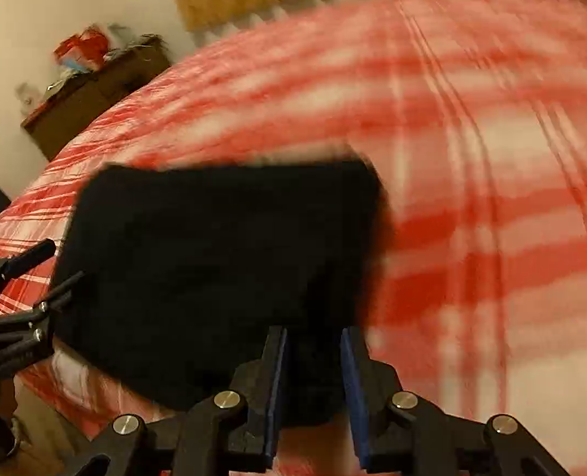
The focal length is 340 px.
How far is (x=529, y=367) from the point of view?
0.304 feet

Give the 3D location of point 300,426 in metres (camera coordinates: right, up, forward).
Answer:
(0.002, -0.075, 0.118)

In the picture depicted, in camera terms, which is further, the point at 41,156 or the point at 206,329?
the point at 41,156

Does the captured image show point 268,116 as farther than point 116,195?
Yes

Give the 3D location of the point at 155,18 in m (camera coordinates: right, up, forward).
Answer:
(-1.127, 1.767, 2.103)

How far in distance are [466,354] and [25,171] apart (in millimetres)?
2566

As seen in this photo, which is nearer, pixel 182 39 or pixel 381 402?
pixel 381 402

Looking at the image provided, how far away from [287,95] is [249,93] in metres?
0.098

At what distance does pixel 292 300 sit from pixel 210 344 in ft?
0.157

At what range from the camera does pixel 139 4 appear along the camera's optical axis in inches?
79.16

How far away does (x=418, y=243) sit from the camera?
0.160 m

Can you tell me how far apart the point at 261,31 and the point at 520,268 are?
1.252m

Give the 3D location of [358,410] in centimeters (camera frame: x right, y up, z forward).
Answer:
(1.6, -4.2, 7.3)

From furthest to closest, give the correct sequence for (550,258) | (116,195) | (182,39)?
(182,39) → (116,195) → (550,258)

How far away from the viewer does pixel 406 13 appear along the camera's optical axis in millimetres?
647

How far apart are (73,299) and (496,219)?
288 millimetres

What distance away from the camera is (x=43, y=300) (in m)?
0.195

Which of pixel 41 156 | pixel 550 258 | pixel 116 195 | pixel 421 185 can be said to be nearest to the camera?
pixel 550 258

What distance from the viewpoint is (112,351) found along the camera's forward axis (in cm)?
18.0

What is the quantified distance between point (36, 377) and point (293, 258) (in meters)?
0.306

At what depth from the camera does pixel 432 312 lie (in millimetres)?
128

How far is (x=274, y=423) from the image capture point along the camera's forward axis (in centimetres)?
7.1

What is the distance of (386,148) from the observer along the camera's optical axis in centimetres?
23.4
